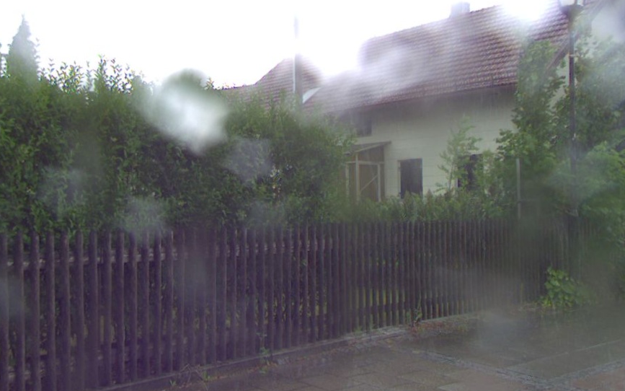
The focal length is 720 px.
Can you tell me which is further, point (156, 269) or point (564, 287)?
point (564, 287)

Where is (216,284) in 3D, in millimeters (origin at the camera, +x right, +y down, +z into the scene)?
(-784, 695, 5756)

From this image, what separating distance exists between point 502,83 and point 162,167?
47.9ft

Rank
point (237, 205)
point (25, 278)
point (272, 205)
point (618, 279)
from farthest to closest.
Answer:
point (618, 279) > point (272, 205) > point (237, 205) > point (25, 278)

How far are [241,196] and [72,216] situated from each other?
1600 millimetres

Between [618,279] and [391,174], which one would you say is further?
[391,174]

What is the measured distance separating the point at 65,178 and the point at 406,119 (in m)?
17.5

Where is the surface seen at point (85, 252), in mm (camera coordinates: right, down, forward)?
(-1463, 354, 4453)

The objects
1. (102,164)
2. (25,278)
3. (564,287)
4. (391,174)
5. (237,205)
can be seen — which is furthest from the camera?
(391,174)

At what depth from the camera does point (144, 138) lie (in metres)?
5.12

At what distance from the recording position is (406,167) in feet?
70.9

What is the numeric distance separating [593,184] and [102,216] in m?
7.29

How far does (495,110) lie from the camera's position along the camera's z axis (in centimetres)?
1962

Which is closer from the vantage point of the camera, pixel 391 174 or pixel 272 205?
pixel 272 205

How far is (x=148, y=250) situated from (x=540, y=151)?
7.22 metres

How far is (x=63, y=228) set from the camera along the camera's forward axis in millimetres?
4575

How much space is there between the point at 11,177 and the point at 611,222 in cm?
826

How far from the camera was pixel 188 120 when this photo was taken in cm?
531

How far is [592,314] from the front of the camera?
10.1 meters

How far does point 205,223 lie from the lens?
5.50 metres

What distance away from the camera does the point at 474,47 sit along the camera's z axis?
71.0ft

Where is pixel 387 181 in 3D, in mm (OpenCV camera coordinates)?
(2126, -402, 21897)

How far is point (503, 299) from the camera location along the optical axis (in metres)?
8.75
